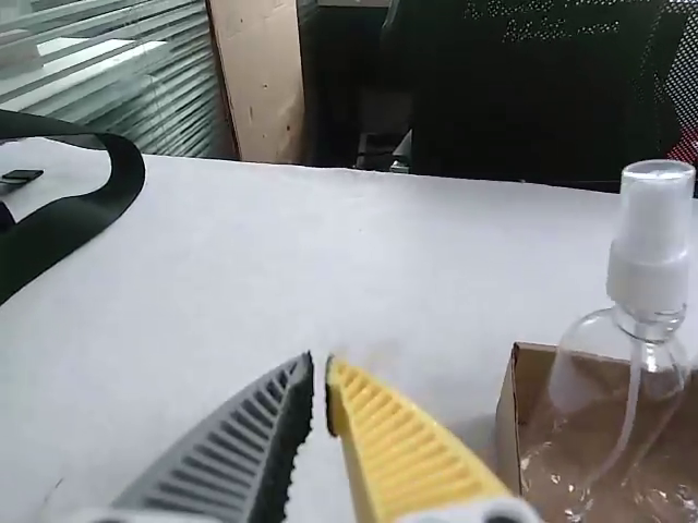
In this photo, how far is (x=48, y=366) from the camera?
25.9 cm

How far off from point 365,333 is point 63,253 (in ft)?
0.661

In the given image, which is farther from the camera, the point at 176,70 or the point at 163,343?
the point at 176,70

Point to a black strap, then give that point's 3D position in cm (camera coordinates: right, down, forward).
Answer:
(65,207), at (-18.5, -3.3, 33.3)

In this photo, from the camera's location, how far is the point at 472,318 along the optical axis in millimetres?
292

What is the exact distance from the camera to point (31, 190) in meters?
0.411

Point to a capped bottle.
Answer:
(642, 317)

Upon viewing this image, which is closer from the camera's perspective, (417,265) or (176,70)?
(417,265)

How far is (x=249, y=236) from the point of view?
1.101ft

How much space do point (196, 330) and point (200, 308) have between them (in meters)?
0.016

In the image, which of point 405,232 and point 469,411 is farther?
point 405,232

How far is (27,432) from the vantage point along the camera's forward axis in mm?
234

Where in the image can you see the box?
(525, 414)

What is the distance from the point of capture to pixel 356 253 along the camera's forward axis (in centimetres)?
32.6

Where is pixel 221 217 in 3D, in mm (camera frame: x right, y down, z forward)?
(-85, -28, 351)

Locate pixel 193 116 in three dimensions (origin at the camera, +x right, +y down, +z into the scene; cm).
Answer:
(-27.0, -25.6, 90.3)

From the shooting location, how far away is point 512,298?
0.999ft

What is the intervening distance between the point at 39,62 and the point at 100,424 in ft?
1.803

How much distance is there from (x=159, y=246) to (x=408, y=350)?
0.578ft

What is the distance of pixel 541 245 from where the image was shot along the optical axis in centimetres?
33.8
